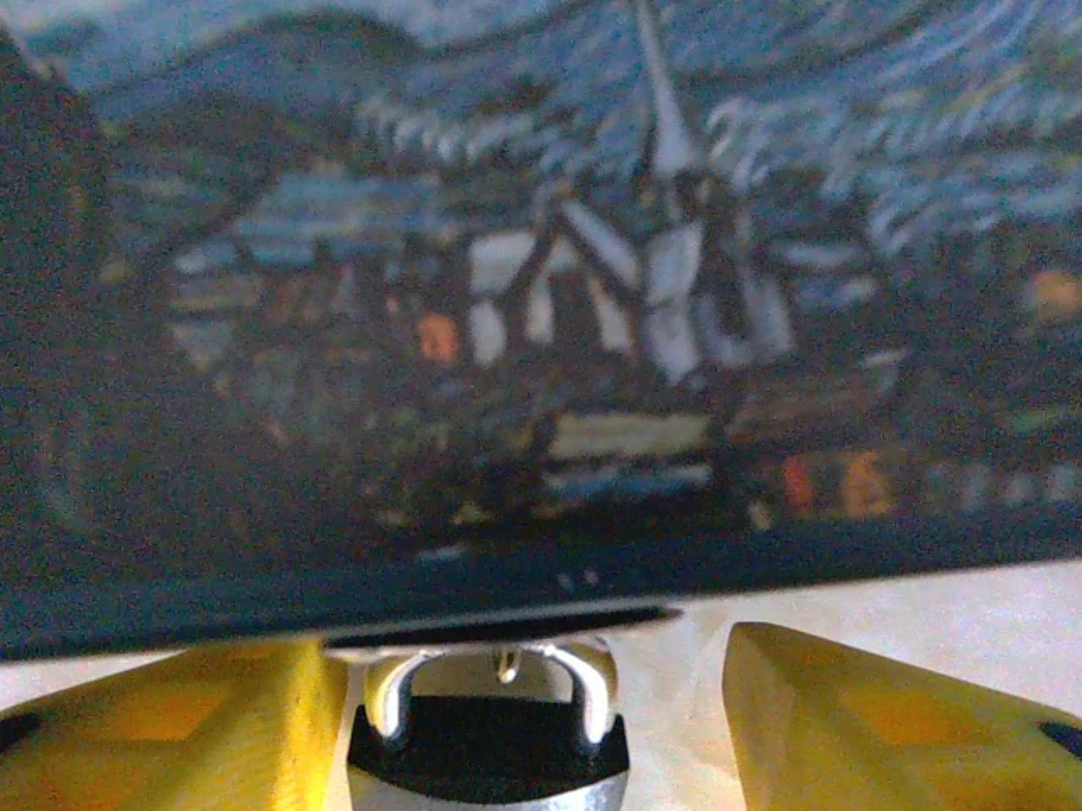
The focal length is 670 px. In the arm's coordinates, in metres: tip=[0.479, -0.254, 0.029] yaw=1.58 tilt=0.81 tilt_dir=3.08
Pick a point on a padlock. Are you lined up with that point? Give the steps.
Padlock: pixel (475, 772)
Spot straight below the gripper: (532, 653)
Gap right in the image: about -0.008 m
Gap up in the image: about -0.015 m
Image right, in the arm's axes = (cos(yaw), sin(yaw)) = (cos(1.58), sin(1.58)) = (-0.009, 1.000)
Image up, in the arm's axes = (-sin(yaw), cos(yaw)) = (-1.000, -0.009)
Move = gap right * image right + gap up * image up = -0.008 * (-0.009, 1.000) + (-0.015) * (-1.000, -0.009) = (0.015, -0.008) m
Target = tip + move = (0.479, -0.254) + (0.015, -0.008) = (0.494, -0.262) m
Length of the move = sqrt(0.015^2 + (-0.008)^2) = 0.017 m
Lined up (within 0.02 m)? 0.017 < 0.02, so yes
